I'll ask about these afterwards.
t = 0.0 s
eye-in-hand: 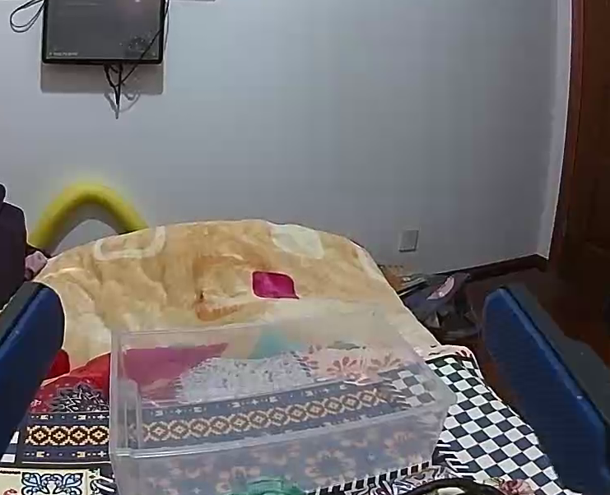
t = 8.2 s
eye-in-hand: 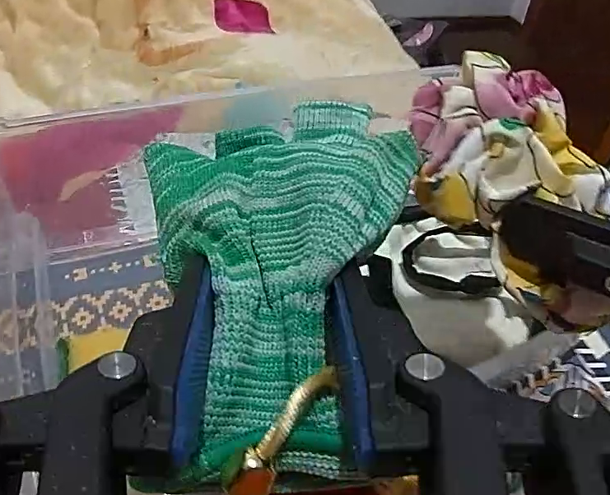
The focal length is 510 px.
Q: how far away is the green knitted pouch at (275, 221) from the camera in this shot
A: Roughly 0.12 metres.
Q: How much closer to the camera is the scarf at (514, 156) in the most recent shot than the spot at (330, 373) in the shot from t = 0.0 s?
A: 0.38 metres.
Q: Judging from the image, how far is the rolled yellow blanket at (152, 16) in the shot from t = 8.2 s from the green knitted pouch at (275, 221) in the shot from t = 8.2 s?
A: Roughly 0.60 metres.
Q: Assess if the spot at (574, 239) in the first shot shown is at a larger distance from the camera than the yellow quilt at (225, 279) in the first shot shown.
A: Yes.
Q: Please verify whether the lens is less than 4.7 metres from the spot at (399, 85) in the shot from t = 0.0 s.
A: Yes.
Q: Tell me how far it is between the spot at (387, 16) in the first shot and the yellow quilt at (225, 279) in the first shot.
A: Roughly 1.33 metres.
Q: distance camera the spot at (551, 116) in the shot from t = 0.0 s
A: Roughly 2.26 metres.
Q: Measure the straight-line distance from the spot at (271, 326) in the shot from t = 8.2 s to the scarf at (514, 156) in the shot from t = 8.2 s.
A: Roughly 0.08 metres.
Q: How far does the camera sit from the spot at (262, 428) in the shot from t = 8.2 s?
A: Roughly 0.10 metres.
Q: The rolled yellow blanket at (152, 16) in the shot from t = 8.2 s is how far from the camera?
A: Roughly 0.60 metres.
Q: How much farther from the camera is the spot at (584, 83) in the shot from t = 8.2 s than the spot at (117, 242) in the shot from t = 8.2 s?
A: Roughly 1.62 metres.
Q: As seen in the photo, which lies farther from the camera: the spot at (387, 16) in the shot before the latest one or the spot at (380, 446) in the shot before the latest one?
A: The spot at (387, 16) in the shot before the latest one.
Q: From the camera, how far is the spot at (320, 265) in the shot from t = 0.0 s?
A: Roughly 1.05 metres.
